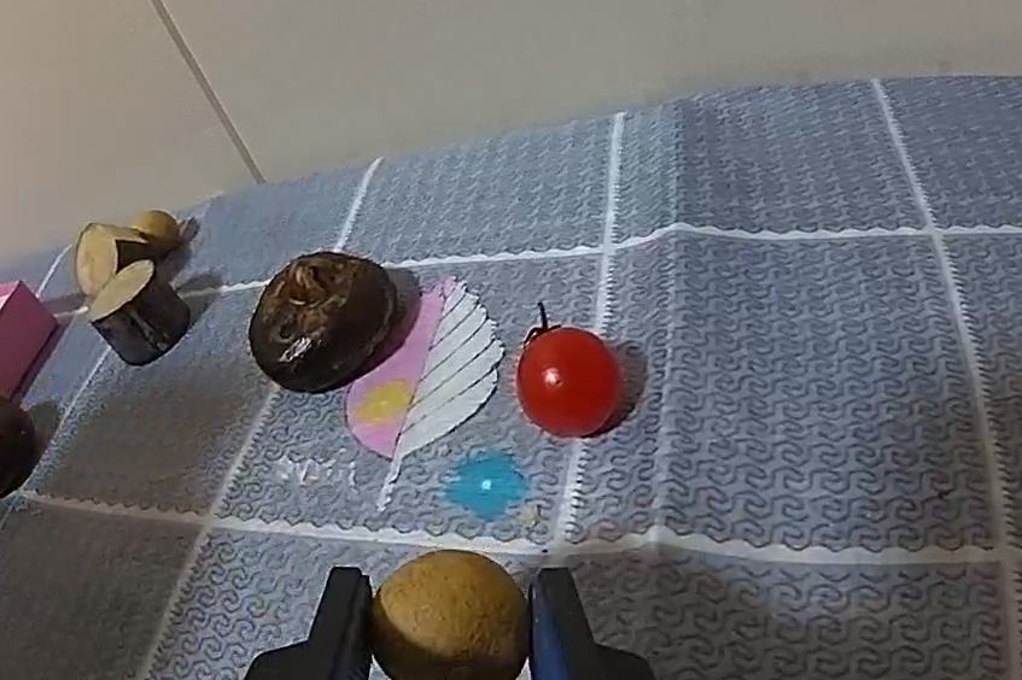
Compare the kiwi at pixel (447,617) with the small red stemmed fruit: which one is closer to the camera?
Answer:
kiwi
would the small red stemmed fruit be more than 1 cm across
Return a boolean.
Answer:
True
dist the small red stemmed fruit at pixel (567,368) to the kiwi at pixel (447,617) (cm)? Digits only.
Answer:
8.1
